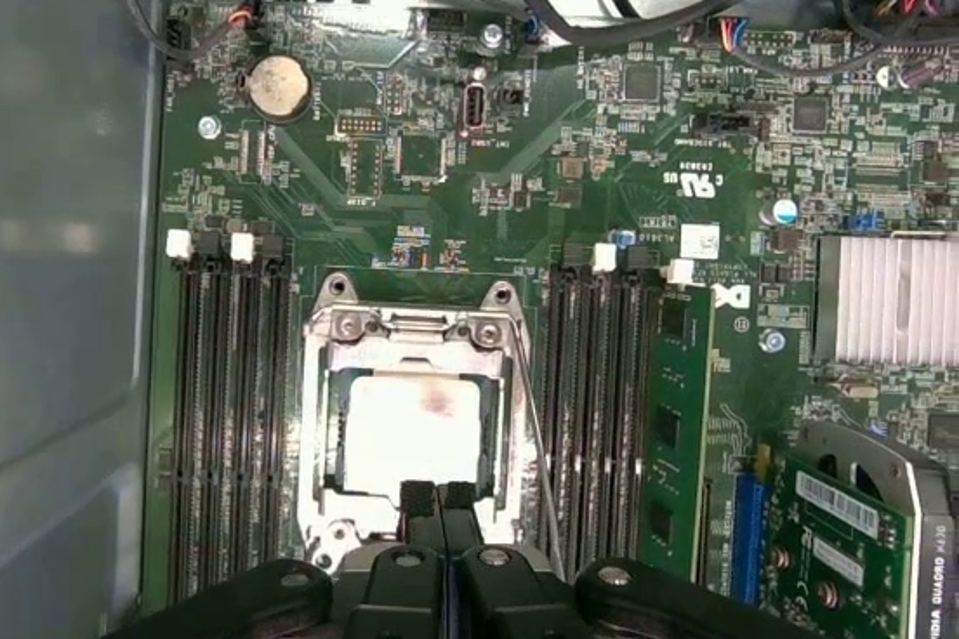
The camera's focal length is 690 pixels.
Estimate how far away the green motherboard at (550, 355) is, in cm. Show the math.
True span ≈ 17.0 cm
Edge pixels: (550, 46), (550, 547)
Span in pixels = 547 - 46 = 501 px
Depth = focal length · true span / span in pixels = 690 · 17.0 / 501 = 23.4 cm
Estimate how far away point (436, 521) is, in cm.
13.7
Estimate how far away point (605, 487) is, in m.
0.230
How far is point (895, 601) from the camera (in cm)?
16.5
